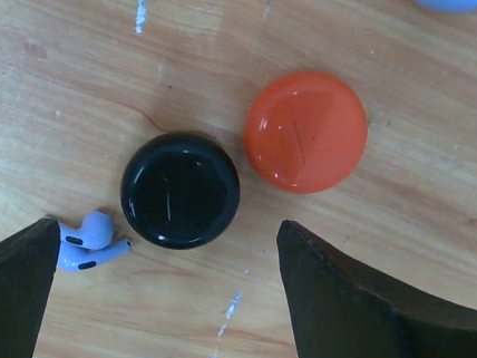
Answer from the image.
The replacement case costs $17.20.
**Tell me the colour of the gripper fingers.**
The gripper fingers are black.

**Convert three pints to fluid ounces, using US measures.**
48 fluid ounces

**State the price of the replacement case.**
The replacement case costs $17.20.

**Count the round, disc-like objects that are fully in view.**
Two objects

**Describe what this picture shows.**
Two round, glossy objects, one black and one orange-red, sit on a worn wooden surface near small lavender-blue items, with dark gripper fingers at the edges.

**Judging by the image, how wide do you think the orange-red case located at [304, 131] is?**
It's about 4.8 cm across.

